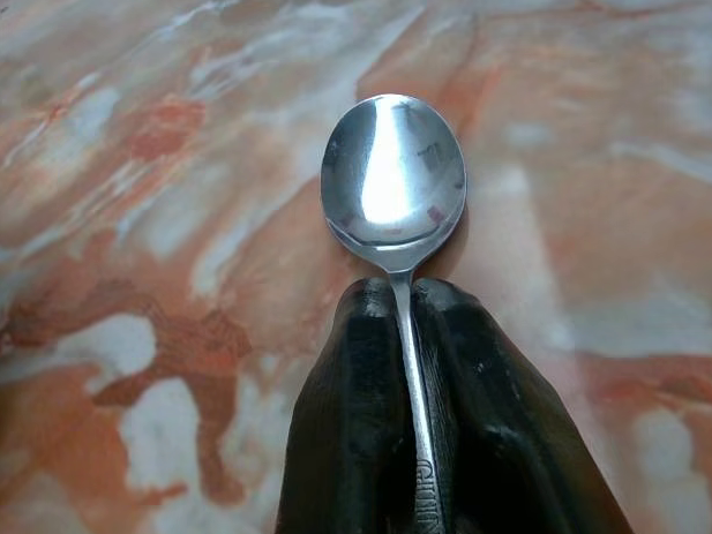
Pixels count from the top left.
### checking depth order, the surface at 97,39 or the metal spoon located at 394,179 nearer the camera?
Should be the metal spoon located at 394,179.

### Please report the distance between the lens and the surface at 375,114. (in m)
Estimated at 0.135m.

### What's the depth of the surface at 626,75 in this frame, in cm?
The depth is 14.9cm.

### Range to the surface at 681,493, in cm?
Roughly 8.5cm.

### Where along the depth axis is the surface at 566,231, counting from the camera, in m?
It's about 0.122m away.

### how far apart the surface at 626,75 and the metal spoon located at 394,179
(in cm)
I get 8.9cm.

